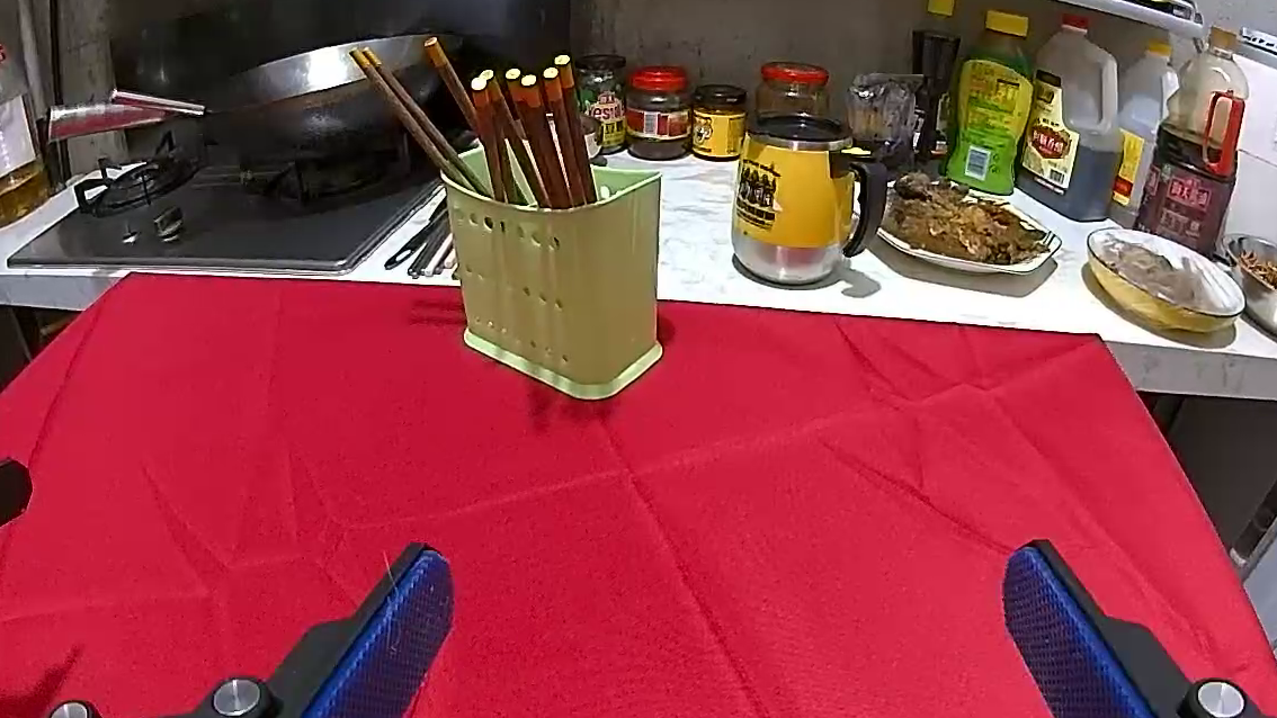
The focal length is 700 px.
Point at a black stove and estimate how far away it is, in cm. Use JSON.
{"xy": [175, 209], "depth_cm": 62.4}
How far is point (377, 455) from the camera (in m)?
0.389
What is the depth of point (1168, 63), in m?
0.714
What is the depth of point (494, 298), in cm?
45.0
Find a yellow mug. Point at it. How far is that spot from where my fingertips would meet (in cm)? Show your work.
Where the fingertips would meet: pixel (730, 548), depth: about 12.9 cm
Yellow mug: pixel (794, 179), depth: about 53.8 cm
Ahead = object depth - fingertip depth = 53.8 - 12.9 = 40.9 cm
Right of the fingertips: about 5.5 cm
Down from the fingertips: about -17.8 cm
Straight-line distance = sqrt(ahead^2 + right^2 + down^2) = sqrt(40.9^2 + 5.5^2 + (-17.8)^2) = 44.9 cm
